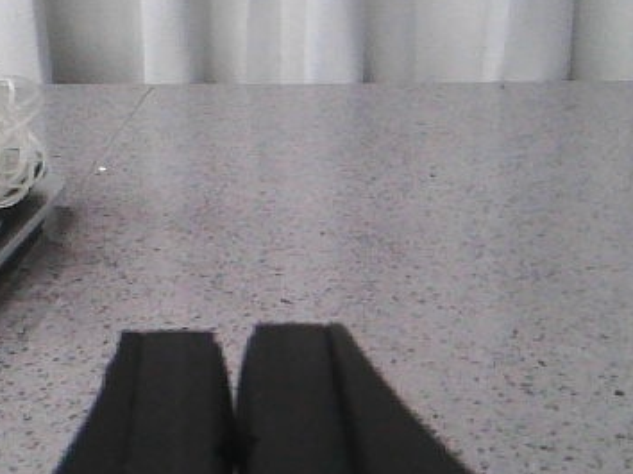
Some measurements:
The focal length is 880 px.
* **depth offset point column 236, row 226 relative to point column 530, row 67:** -26.3 cm.
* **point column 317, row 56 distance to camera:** 71.7 cm.
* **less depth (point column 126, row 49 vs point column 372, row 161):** Point column 372, row 161.
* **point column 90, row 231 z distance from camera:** 44.3 cm.
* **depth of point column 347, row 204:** 48.2 cm.
